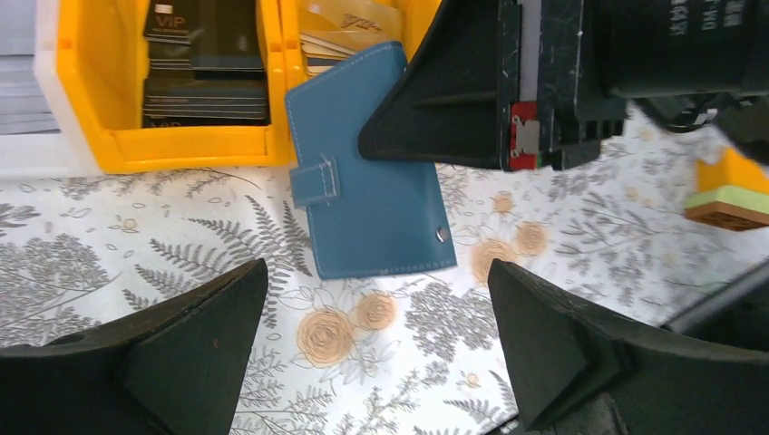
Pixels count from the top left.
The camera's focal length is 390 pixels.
### How far away along the pointing direction is the credit cards at [205, 86] from the gripper fingertips? (Unit: millimeters) Format: JSON
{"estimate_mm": 185}

### what's the side-to-side gap from the fingers to the credit cards at [205, 86]
(Unit: millimeters) Format: JSON Use signs: + is right.
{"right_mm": -135}

